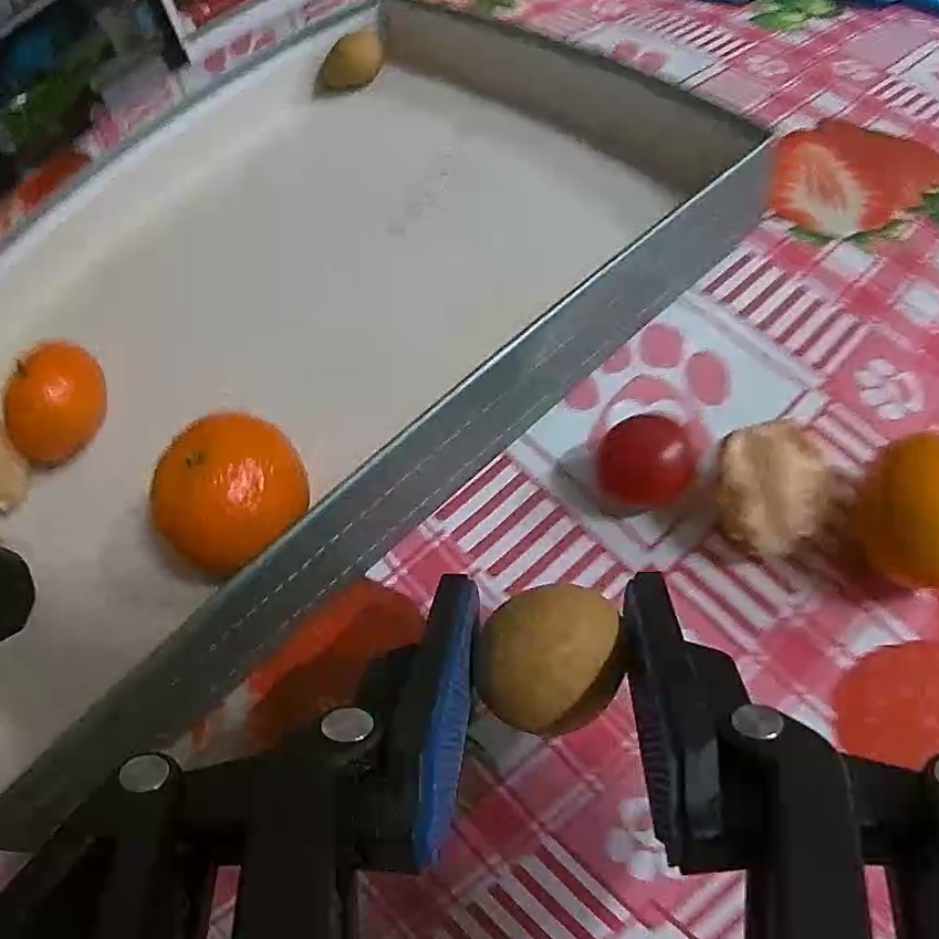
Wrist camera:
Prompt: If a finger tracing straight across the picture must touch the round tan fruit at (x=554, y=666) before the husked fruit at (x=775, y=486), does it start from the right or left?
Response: left

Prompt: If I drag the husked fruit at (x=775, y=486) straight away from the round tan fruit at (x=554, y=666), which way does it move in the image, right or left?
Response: right

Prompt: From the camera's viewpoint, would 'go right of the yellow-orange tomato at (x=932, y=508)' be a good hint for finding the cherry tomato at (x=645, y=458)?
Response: no

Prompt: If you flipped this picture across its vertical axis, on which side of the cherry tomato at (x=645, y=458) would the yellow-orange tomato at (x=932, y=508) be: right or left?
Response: left

